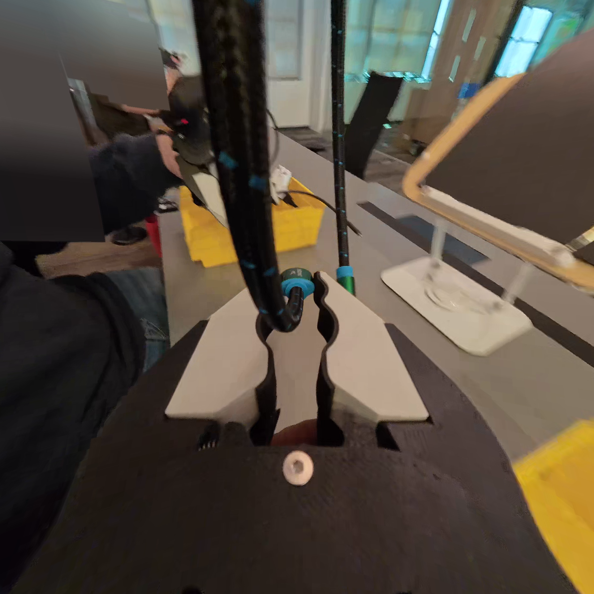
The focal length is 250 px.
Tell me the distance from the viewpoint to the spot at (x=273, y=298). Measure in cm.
It's roughly 6.4 cm from the lens.
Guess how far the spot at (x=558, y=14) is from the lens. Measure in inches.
Roughly 138.9 in from the viewpoint.
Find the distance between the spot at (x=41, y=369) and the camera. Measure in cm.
The camera is 23.5 cm from the spot at (x=41, y=369).
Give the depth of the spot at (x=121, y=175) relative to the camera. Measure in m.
Somewhere near 0.394 m.
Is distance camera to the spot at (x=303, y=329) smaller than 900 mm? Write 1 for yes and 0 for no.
1
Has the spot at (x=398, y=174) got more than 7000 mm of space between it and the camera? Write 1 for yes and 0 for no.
0
